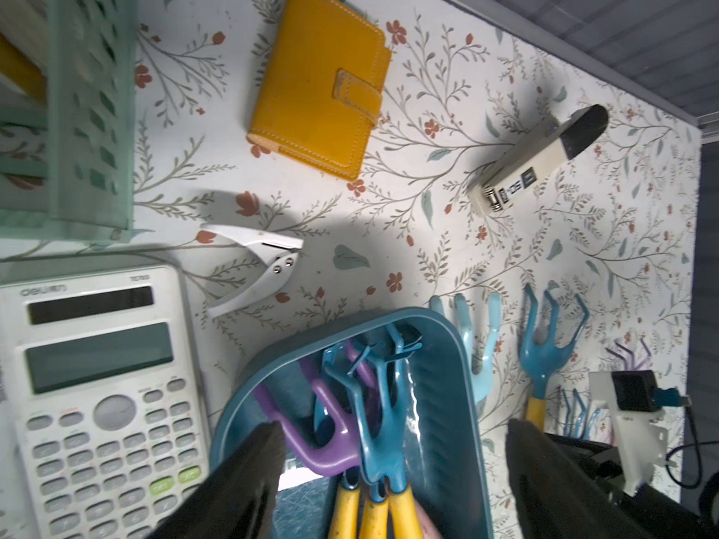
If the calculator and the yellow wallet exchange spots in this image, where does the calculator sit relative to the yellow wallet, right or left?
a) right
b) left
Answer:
a)
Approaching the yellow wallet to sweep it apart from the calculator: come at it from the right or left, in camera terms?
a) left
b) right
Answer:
a)
